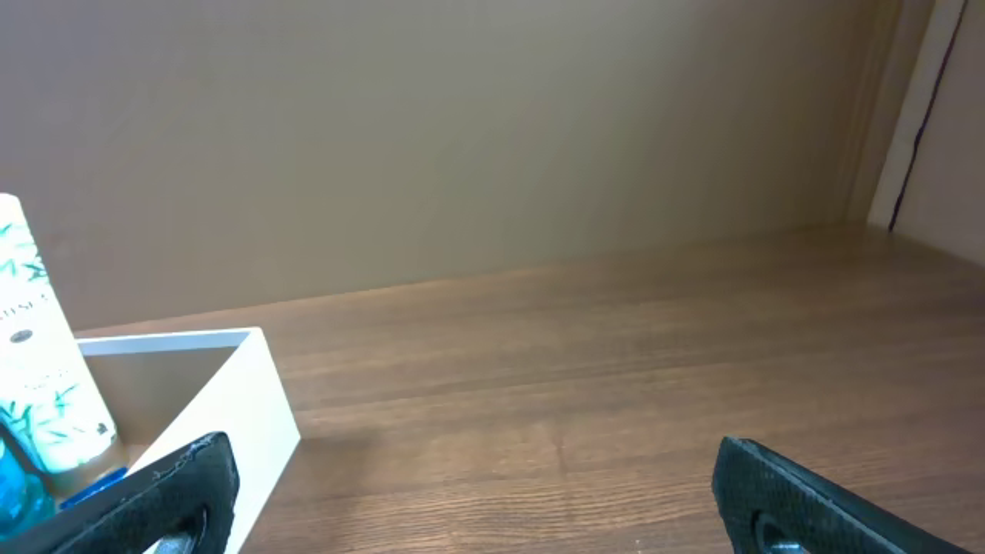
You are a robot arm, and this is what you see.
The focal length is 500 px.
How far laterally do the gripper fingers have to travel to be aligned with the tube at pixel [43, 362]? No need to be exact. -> Left by 29 cm.
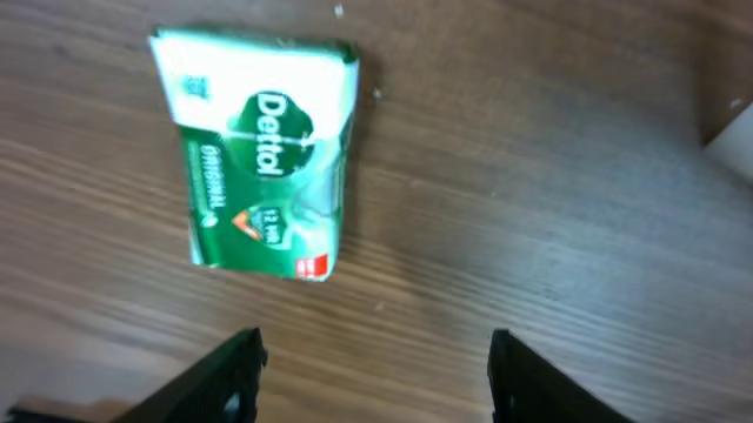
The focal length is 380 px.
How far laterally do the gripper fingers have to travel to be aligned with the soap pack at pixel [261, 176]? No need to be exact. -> Left by 4 cm.
